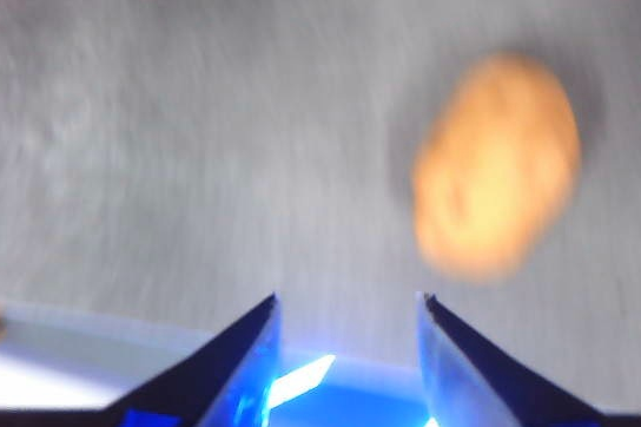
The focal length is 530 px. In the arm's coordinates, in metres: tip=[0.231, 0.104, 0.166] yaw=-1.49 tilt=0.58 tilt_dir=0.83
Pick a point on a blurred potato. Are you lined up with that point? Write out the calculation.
Blurred potato: pixel (497, 164)
Where the gripper would land: (355, 307)
Offset right in the image ≈ 0.019 m
Offset up in the image ≈ 0.048 m
Image right, in the arm's axes = (cos(yaw), sin(yaw)) = (cos(-1.49), sin(-1.49)) = (0.081, -0.997)
Image up, in the arm's axes = (-sin(yaw), cos(yaw)) = (0.997, 0.081)
Move = offset right · image right + offset up · image up = 0.019 · (0.081, -0.997) + 0.048 · (0.997, 0.081) = (0.049, -0.015) m
Target = tip + move = (0.231, 0.104) + (0.049, -0.015) = (0.280, 0.089) m
Distance to move = √(0.049² + (-0.015)²) = 0.051 m
Lined up (within 0.02 m)? 0.051 ≥ 0.02, so no
